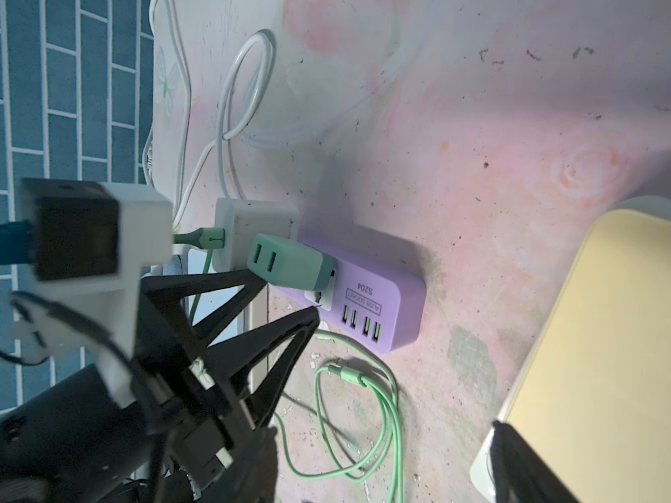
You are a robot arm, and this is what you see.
To nudge the white adapter at pixel <245, 217> with the gripper, which way should the gripper head, right or left, from the camera's view?
(A) right
(B) left
-> B
If horizontal pixel positions are counted from the image's left edge, is the white adapter at pixel <245, 217>'s value smaller or larger than the gripper's?
(A) smaller
(B) larger
-> A
